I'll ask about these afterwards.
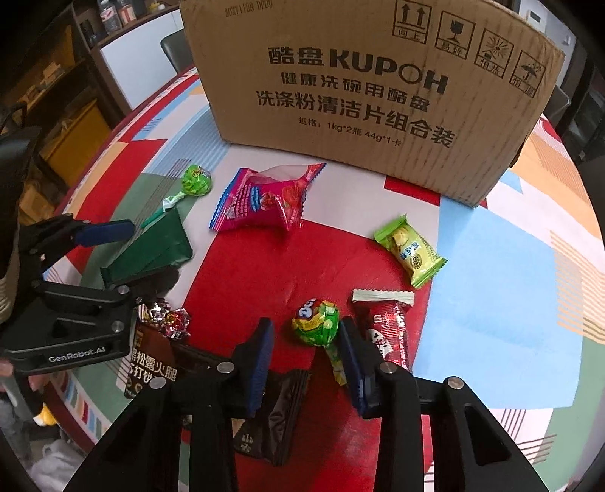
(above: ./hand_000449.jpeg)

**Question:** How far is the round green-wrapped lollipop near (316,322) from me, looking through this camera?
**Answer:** 10.5 centimetres

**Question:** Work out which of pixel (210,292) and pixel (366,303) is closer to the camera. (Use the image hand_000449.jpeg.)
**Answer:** pixel (366,303)

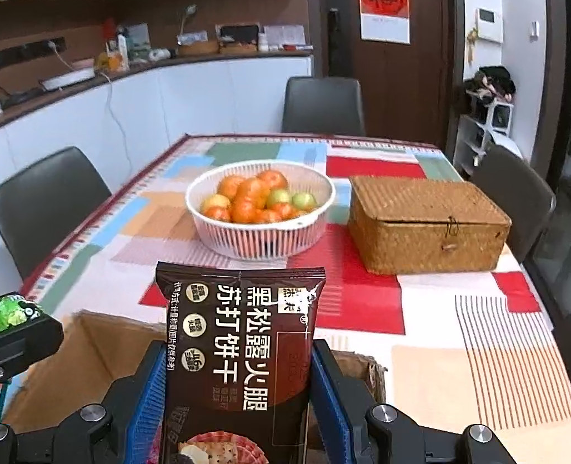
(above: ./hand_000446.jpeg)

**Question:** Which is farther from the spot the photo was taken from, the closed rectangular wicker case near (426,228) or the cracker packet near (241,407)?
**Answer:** the closed rectangular wicker case

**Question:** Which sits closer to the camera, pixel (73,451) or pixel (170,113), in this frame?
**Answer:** pixel (73,451)

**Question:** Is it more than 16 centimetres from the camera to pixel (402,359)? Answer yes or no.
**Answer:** yes

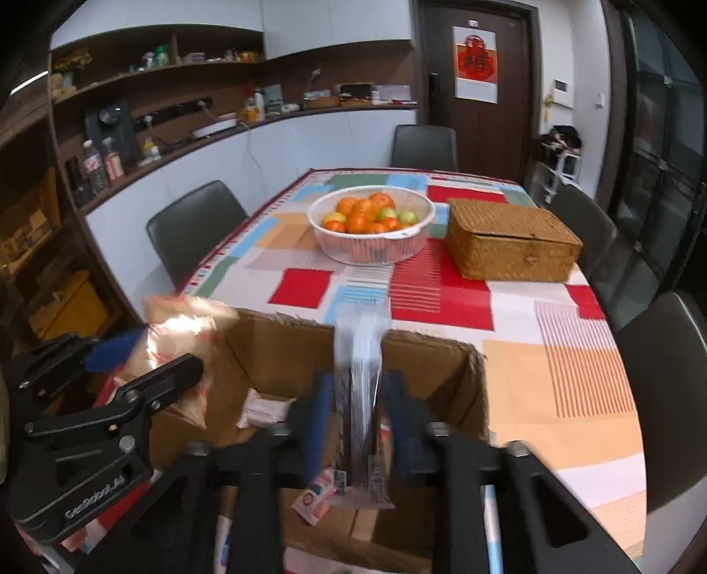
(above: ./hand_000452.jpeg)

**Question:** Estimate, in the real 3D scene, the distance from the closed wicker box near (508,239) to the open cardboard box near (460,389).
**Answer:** 30.8 centimetres

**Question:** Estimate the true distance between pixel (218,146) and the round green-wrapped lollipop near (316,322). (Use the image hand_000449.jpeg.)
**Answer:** 19.0 centimetres

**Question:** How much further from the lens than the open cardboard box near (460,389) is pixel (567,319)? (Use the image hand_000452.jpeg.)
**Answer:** 16.6 centimetres

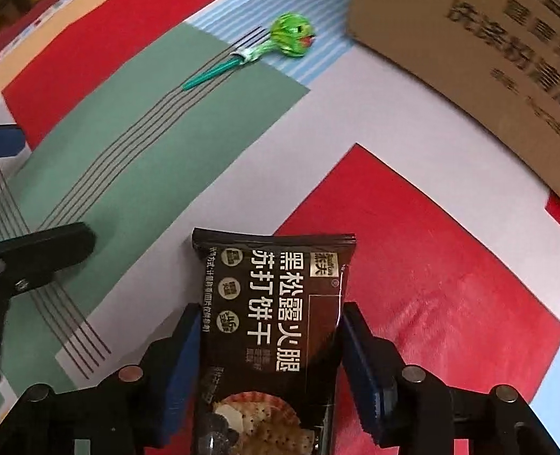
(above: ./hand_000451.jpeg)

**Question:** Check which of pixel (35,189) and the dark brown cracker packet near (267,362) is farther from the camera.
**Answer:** pixel (35,189)

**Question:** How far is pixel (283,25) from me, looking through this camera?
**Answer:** 14.1 centimetres

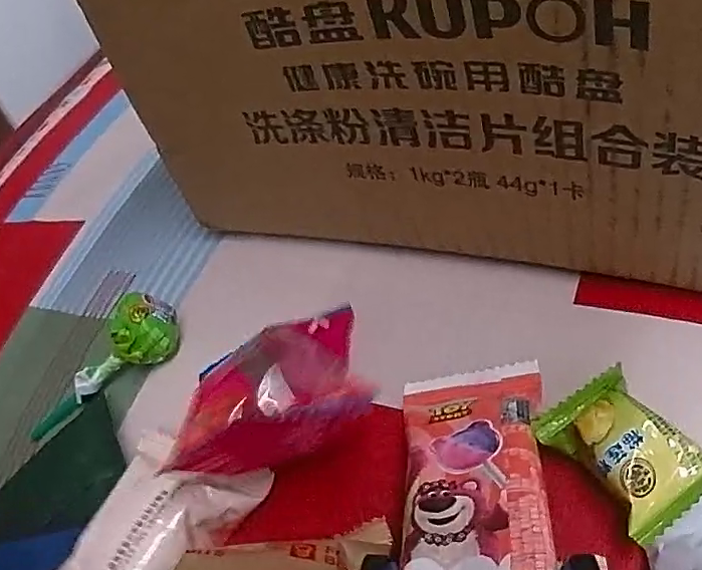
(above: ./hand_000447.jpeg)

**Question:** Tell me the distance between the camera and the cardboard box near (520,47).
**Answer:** 13.0 centimetres

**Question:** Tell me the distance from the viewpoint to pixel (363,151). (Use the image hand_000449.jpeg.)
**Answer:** 14.8 centimetres

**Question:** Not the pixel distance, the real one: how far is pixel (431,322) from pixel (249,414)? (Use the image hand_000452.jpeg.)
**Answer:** 27.2 centimetres

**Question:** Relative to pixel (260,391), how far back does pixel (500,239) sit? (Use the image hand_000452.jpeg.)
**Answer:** 9.2 centimetres

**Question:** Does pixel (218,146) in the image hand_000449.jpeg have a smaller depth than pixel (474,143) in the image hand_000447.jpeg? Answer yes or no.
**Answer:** no

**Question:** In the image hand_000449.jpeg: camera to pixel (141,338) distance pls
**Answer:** 11.6 centimetres

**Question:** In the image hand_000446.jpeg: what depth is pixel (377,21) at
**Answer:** 188.4 centimetres

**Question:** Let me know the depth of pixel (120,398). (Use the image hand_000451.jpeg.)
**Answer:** 6.3 centimetres

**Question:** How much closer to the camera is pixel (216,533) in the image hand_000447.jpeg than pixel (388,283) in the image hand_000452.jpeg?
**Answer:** 30.5 centimetres

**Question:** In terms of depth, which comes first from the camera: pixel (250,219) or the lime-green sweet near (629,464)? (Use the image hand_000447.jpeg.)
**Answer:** the lime-green sweet near (629,464)

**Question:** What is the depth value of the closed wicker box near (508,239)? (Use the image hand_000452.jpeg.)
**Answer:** 38.6 centimetres

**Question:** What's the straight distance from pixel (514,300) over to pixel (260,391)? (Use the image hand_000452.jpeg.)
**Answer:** 40.5 centimetres

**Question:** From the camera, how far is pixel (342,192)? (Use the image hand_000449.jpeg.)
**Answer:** 16.3 centimetres

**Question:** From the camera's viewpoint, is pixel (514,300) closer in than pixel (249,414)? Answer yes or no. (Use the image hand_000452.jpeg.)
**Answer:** no

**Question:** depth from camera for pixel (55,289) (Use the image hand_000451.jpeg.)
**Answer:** 12.1 centimetres

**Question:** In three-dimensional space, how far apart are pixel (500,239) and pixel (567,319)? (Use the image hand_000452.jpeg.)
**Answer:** 18.1 centimetres

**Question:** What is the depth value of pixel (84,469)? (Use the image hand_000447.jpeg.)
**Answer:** 18.9 centimetres

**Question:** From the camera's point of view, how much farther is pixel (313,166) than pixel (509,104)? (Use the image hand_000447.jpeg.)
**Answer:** 4.9 centimetres

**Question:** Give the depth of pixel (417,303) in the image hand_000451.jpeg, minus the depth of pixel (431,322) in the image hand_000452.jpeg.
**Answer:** -27.0 centimetres

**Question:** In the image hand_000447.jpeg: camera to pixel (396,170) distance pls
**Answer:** 18.0 centimetres

